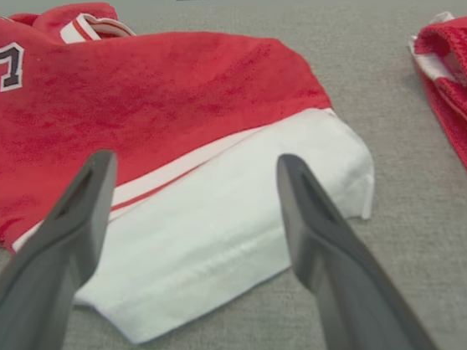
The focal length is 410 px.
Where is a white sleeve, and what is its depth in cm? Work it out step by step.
Pixel: (238, 248)
Edges: (89, 306), (365, 144)
Apparent span = √((365 - 89)² + (306 - 144)²) = 320 px
Real span ≈ 12.7 cm
Depth = focal length · real span / apparent span = 410 · 12.7 / 320 = 16.3 cm
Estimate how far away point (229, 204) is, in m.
0.16
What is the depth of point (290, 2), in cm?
36.6
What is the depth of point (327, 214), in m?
0.09
